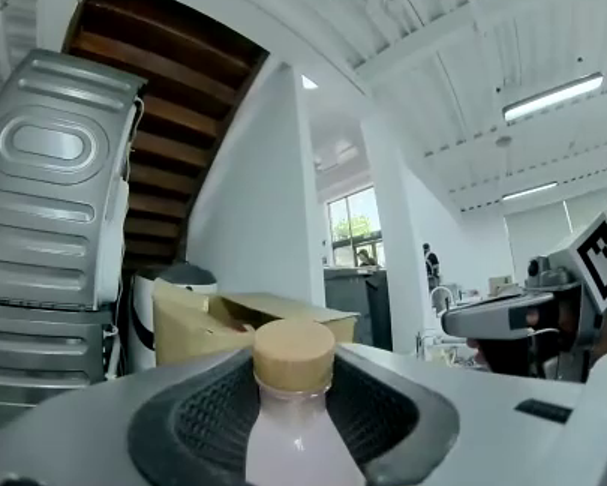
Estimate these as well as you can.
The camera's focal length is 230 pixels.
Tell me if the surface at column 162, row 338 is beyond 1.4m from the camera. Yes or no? No
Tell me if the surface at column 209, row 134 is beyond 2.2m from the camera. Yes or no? No
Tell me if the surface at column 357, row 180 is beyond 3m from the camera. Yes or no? Yes
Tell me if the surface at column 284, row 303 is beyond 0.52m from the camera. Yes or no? Yes
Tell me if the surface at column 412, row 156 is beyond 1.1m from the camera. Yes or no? Yes
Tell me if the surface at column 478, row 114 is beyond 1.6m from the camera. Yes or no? Yes
